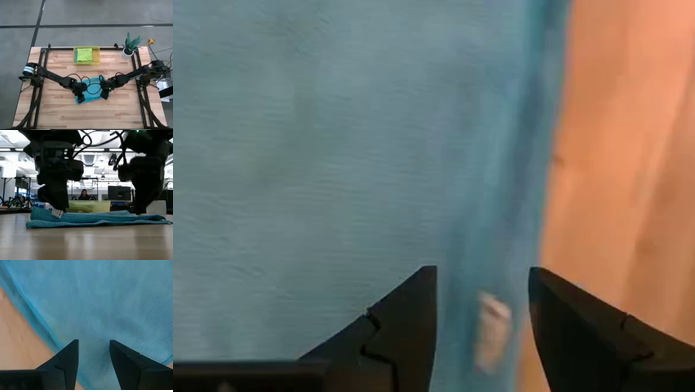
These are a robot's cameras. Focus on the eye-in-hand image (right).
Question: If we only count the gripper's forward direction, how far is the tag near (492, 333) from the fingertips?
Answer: Around 0.023 metres to go.

